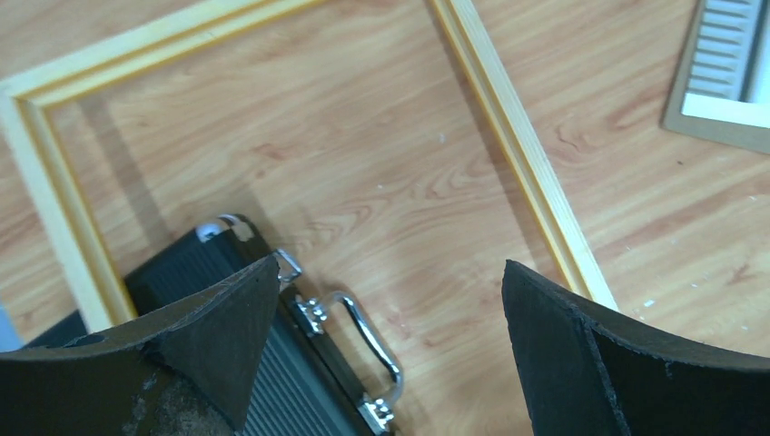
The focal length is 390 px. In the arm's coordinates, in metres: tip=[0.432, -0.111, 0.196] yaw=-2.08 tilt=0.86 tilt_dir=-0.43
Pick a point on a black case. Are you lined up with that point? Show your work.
Black case: pixel (309, 388)
Going straight down, the gripper lands at: (407, 235)
Gap right in the image ≈ -0.065 m
Gap up in the image ≈ -0.105 m
Image right, in the arm's axes = (cos(yaw), sin(yaw)) = (cos(-2.08), sin(-2.08)) = (-0.487, -0.873)
Image up, in the arm's axes = (-sin(yaw), cos(yaw)) = (0.873, -0.487)
Move = gap right · image right + gap up · image up = -0.065 · (-0.487, -0.873) + (-0.105) · (0.873, -0.487) = (-0.060, 0.108) m
Goal = tip + move = (0.432, -0.111) + (-0.060, 0.108) = (0.372, -0.003) m
Length of the move = √((-0.060)² + 0.108²) = 0.124 m
Lined up (within 0.02 m)? 0.124 ≥ 0.02, so no
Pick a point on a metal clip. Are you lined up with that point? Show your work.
Metal clip: pixel (375, 409)
Going straight down, the gripper lands at: (407, 235)
Gap right in the image ≈ -0.022 m
Gap up in the image ≈ -0.135 m
Image right, in the arm's axes = (cos(yaw), sin(yaw)) = (cos(-2.08), sin(-2.08)) = (-0.487, -0.873)
Image up, in the arm's axes = (-sin(yaw), cos(yaw)) = (0.873, -0.487)
Move = gap right · image right + gap up · image up = -0.022 · (-0.487, -0.873) + (-0.135) · (0.873, -0.487) = (-0.107, 0.085) m
Goal = tip + move = (0.432, -0.111) + (-0.107, 0.085) = (0.325, -0.026) m
Length of the move = √((-0.107)² + 0.085²) = 0.137 m
Lined up (within 0.02 m)? 0.137 ≥ 0.02, so no
